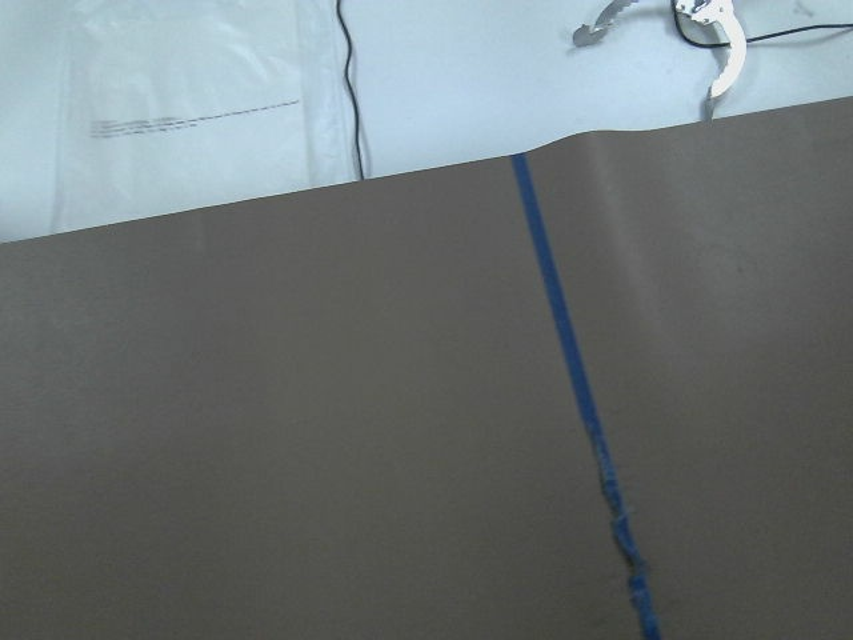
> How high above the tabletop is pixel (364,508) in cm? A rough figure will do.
Its height is 0 cm.
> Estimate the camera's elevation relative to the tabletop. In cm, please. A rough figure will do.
It's 38 cm up.
